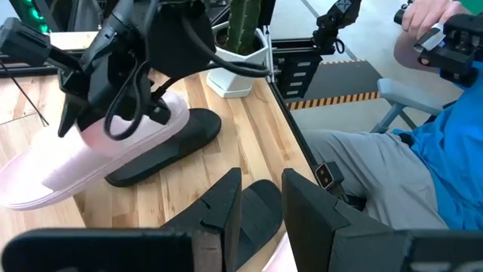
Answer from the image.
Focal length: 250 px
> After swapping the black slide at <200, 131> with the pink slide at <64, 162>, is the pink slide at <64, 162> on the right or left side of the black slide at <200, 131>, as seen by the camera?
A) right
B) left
A) right
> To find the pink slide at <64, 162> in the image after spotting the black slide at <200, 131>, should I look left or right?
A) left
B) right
A) left
